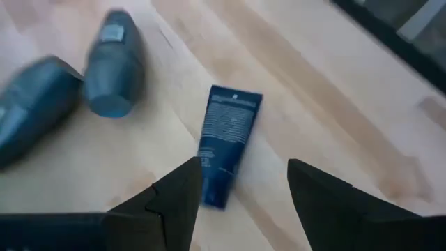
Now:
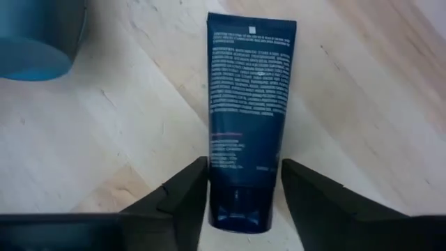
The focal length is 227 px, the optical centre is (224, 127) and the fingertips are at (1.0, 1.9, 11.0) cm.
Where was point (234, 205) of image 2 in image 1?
[209, 188]
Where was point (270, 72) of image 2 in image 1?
[240, 119]
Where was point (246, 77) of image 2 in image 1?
[225, 120]
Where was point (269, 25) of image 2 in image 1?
[245, 95]
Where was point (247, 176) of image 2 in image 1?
[213, 172]
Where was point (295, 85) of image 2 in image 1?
[259, 130]
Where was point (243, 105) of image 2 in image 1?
[220, 135]
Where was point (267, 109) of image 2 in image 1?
[234, 139]
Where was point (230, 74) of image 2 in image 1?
[216, 118]
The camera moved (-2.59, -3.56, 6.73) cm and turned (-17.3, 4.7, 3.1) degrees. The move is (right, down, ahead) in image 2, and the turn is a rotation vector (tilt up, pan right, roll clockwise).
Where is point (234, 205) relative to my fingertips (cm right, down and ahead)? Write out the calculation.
Same point in image 1: (209, 188)
Lens distortion: small
With the camera's turn undone = (209, 188) rotated by (17.3, -4.7, -3.1) degrees = (192, 119)
Parallax in y = 119 − 205 = -86 px
Pixels from centre = 119 − 127 = -8 px
Depth = (focal length × move down − pixels from centre × move ahead) / parallax = (227 × (-3.56) − (-8) × 6.73) / (-86) = (-808.12 − (-53.84)) / (-86) = -754.28 / (-86) = 8.8 cm
Right of the camera = (x − centre x) × depth / focal length = (234 − 224) × 8.8 / 227 = 0.4 cm
Down from the camera = (y − centre y) × depth / focal length = (205 − 127) × 8.8 / 227 = 3.0 cm
From the fingertips = (right, down, depth) − fingertips = (0.4, 3.0, 8.8) − (1.0, 1.9, 11.0) = (-0.6, 1.1, -2.2) cm
Between the fingers? yes
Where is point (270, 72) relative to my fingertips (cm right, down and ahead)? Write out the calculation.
Same point in image 1: (240, 119)
Lens distortion: small
With the camera's turn undone = (240, 119) rotated by (17.3, -4.7, -3.1) degrees = (219, 47)
Parallax in x = 219 − 270 = -51 px
Pixels from centre = 219 − 224 = -5 px
Depth = (focal length × move right − pixels from centre × move ahead) / parallax = (227 × (-2.59) − (-5) × 6.73) / (-51) = (-587.93 − (-33.65)) / (-51) = -554.28 / (-51) = 10.9 cm
Right of the camera = (x − centre x) × depth / focal length = (270 − 224) × 10.9 / 227 = 2.2 cm
Down from the camera = (y − centre y) × depth / focal length = (72 − 127) × 10.9 / 227 = -2.6 cm
From the fingertips = (right, down, depth) − fingertips = (2.2, -2.6, 10.9) − (1.0, 1.9, 11.0) = (1.2, -4.5, -0.1) cm
Between the fingers? no
